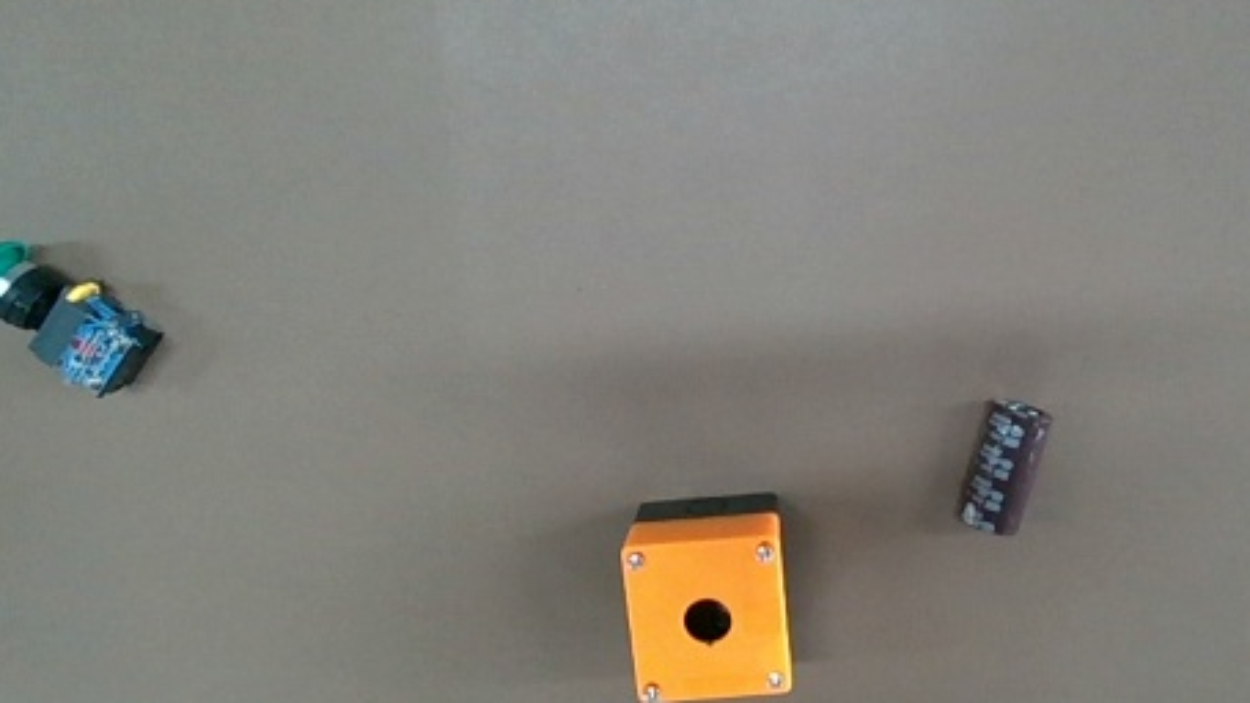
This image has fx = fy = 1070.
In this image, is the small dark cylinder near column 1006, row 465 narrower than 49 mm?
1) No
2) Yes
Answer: 2
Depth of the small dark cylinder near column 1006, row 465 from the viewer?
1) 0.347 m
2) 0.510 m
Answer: 2
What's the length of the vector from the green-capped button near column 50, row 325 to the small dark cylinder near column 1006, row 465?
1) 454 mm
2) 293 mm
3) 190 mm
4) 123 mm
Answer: 1
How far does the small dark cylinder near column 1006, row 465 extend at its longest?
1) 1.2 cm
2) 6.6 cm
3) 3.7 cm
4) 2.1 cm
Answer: 2
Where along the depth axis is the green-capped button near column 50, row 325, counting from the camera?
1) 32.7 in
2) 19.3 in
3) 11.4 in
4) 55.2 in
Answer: 2
